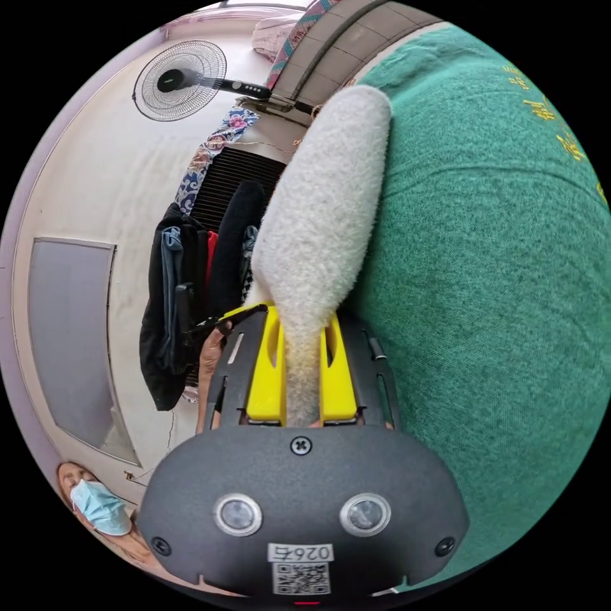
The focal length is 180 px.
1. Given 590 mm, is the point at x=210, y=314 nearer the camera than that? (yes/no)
yes
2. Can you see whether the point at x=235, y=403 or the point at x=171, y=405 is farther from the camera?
the point at x=171, y=405
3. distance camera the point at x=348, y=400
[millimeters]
approx. 65 mm
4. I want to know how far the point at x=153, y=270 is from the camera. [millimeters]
approx. 383 mm
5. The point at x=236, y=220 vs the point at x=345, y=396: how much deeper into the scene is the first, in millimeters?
approx. 376 mm
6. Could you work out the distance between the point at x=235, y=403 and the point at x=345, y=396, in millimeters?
approx. 44 mm
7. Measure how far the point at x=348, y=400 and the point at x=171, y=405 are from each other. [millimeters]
approx. 752 mm
